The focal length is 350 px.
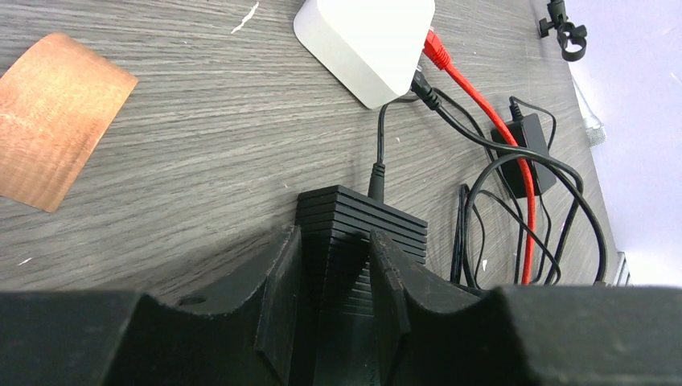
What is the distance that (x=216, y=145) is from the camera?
0.14m

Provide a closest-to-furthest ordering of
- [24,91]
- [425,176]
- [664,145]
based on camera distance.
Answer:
[24,91] → [425,176] → [664,145]

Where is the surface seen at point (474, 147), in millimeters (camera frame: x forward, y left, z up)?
(301, -116, 42)

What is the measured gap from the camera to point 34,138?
0.298ft

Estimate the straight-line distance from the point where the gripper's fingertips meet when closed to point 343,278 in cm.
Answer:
1.9

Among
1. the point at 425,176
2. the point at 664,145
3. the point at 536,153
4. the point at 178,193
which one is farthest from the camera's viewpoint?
the point at 664,145

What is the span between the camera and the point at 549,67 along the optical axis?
529 mm

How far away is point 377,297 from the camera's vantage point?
10.7 centimetres

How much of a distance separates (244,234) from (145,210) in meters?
0.04

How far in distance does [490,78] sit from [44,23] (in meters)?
0.35

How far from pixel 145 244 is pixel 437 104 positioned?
19.5cm

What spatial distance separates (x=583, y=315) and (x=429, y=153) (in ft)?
0.73

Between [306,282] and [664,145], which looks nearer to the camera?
[306,282]

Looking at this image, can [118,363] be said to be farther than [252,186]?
No

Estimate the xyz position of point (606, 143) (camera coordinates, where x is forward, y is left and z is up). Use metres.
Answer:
(0.649, -0.503, 0.098)

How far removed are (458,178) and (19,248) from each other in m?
0.26

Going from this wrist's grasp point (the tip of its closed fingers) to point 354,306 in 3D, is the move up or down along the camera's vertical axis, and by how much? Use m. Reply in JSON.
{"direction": "down", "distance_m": 0.027}

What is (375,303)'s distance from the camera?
0.12 meters

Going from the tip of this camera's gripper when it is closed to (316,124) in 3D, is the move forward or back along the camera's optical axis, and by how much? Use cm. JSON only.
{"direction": "forward", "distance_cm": 2.9}

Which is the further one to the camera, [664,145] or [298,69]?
[664,145]

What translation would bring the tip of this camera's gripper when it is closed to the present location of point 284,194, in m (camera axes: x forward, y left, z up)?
(0.008, 0.023, 0.018)

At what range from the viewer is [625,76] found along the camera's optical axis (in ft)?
2.00

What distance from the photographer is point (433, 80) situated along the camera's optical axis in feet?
0.89

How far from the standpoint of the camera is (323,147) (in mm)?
179

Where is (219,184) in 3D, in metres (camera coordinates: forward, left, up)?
(0.137, 0.048, 0.004)

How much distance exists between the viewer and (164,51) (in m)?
0.13

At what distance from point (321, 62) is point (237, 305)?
0.15m
